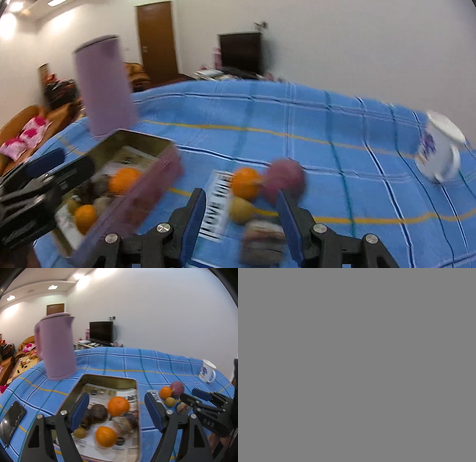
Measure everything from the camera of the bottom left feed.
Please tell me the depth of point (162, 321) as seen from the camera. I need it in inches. 44.1 inches.
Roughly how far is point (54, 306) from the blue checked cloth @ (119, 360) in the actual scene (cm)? Roughly 441.1 centimeters.
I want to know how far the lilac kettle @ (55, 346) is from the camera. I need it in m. The depth is 0.236 meters.
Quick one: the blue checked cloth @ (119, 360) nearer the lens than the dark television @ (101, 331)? Yes
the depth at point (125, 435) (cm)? The camera is 14.4 centimeters from point (125, 435).
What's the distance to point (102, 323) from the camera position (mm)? The depth is 1717 millimeters.
